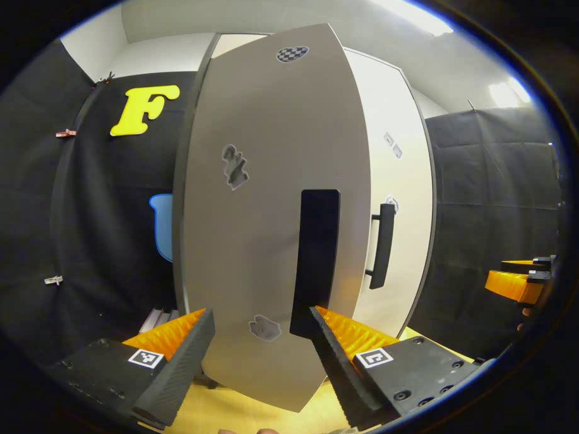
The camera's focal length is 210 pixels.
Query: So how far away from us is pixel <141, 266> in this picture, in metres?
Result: Its depth is about 0.639 m.
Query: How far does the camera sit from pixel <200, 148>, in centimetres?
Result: Around 26.1 cm.
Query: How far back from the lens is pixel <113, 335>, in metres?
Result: 0.519 m from the camera.
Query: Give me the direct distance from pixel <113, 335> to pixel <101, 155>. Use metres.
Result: About 0.980 m apart.
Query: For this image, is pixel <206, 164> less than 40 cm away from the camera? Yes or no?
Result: Yes.
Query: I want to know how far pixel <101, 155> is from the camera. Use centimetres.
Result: Looks like 53.0 cm.
